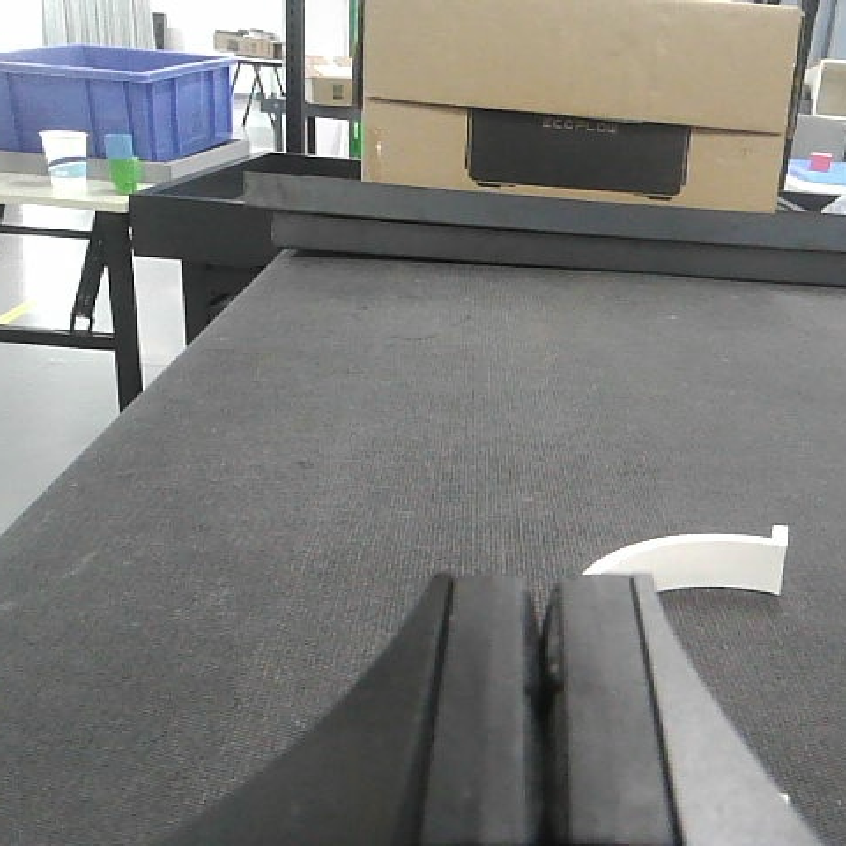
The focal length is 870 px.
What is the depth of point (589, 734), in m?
0.080
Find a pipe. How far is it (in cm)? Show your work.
Position in the image: (702, 561)
Edge pixels: (594, 560), (785, 560)
Size in pixels = 785 - 594 = 191 px
Real size: about 9.0 cm
Distance = focal length * real size / size in pixels = 870 * 9.0 / 191 = 41.0 cm
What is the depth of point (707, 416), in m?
0.603
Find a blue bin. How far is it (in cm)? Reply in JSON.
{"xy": [104, 97], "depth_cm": 138.3}
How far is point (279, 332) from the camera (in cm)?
70.5
